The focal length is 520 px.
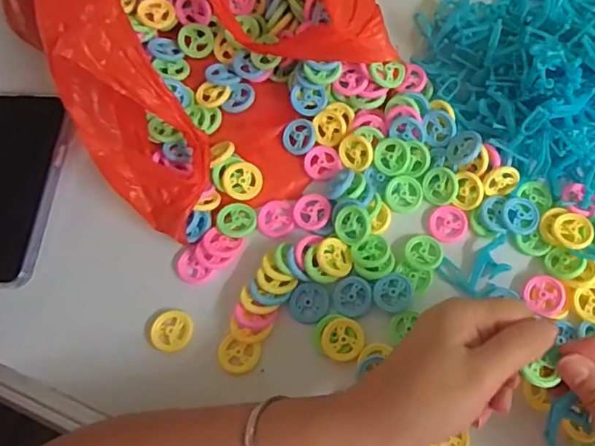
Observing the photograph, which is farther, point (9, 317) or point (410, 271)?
point (9, 317)

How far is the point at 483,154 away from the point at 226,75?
23.0 centimetres

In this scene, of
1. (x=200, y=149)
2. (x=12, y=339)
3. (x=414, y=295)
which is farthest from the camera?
(x=12, y=339)

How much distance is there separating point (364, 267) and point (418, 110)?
0.13 m

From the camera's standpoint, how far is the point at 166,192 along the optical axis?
414mm

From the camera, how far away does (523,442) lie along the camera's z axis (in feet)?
1.07

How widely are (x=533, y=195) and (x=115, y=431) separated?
32.4cm

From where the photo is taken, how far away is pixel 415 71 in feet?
1.36

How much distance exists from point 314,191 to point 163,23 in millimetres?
203

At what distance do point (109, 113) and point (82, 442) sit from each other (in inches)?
9.36

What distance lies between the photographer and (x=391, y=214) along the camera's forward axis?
0.40m

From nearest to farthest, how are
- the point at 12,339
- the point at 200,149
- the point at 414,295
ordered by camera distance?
the point at 414,295 < the point at 200,149 < the point at 12,339

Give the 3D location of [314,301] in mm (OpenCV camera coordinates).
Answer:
(16, 57, 390)

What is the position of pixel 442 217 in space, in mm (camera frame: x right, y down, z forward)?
(113, -4, 384)

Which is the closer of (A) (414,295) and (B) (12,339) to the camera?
(A) (414,295)

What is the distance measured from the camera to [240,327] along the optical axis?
1.282 ft

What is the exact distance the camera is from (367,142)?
1.330 feet

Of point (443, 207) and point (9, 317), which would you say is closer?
point (443, 207)

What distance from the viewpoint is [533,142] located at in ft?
1.18

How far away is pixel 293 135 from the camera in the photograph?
42.9cm

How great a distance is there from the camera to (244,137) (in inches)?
17.42

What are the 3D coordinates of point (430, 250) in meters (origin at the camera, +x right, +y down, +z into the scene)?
(0.101, 0.021, 0.376)
